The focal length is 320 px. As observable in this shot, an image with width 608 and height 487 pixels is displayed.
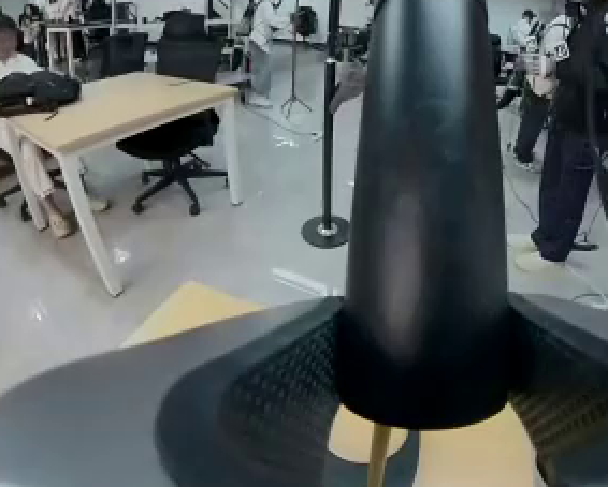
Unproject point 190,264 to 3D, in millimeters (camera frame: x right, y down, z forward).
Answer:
(-585, 122, 1789)

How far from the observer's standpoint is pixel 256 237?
6.429ft

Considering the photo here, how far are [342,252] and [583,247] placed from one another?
1.477 m

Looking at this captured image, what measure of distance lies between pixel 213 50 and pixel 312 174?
1138 mm

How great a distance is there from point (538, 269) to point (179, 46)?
2579mm

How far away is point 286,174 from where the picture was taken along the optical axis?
252.0 cm

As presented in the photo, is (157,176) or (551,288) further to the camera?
(157,176)

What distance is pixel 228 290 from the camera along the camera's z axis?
1.652 metres

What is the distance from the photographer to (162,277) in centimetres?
171.8

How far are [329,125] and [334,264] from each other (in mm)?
722

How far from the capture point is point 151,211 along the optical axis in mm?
2155

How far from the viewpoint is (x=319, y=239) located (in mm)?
1902

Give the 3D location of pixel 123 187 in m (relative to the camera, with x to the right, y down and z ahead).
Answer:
(-1.314, -0.332, 2.366)

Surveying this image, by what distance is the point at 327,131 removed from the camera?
5.044 feet

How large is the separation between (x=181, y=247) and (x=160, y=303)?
39.0cm

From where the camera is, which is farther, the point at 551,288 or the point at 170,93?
the point at 170,93

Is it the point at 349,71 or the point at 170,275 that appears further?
the point at 170,275

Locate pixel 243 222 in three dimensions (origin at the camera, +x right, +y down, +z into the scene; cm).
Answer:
(-36.3, -12.3, 206.4)

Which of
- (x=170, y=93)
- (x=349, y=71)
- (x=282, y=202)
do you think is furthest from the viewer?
(x=282, y=202)

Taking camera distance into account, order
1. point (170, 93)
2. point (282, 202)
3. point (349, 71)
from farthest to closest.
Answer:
point (282, 202), point (170, 93), point (349, 71)

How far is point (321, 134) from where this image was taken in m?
3.168

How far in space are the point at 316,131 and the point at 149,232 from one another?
1.931 m

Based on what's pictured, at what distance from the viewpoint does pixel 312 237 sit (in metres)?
1.915
